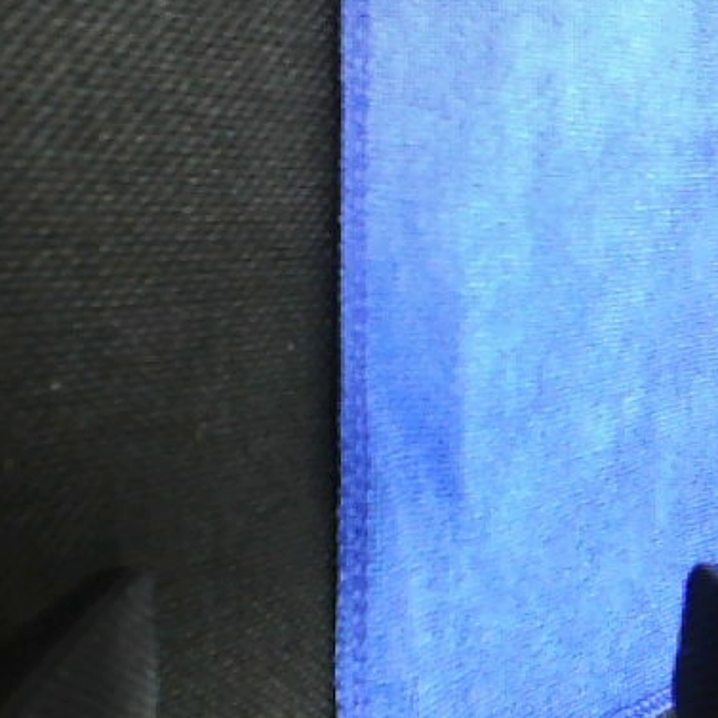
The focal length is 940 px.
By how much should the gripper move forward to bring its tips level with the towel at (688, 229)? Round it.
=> 11 cm.
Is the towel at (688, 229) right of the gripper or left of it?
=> Right.
